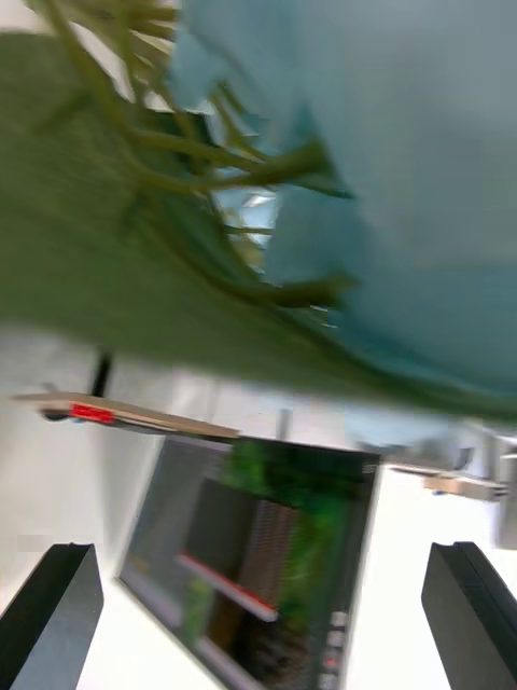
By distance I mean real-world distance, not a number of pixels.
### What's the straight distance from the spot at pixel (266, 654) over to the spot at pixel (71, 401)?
699 mm

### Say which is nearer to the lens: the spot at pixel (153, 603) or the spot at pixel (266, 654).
The spot at pixel (266, 654)

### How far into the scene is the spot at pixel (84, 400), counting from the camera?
825 mm

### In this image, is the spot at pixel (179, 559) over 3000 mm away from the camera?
No

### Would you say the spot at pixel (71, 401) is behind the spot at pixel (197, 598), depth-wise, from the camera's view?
No

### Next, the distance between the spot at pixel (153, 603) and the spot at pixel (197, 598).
229 mm

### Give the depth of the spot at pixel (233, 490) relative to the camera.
1259 mm

